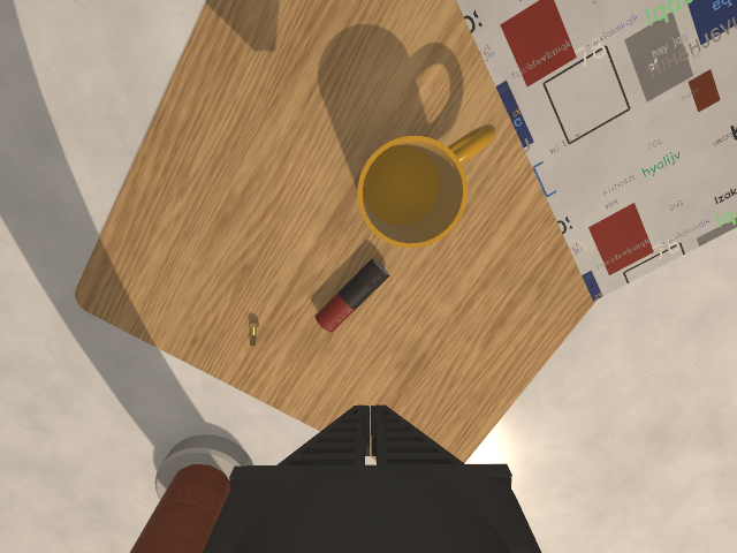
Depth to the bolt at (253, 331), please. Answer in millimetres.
About 361 mm.
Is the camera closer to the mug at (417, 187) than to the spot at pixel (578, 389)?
Yes.
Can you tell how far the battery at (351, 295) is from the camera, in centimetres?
About 33.8 cm.
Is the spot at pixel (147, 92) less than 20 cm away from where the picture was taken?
No.
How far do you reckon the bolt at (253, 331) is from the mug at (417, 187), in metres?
About 0.186 m.
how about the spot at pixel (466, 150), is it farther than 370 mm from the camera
No.
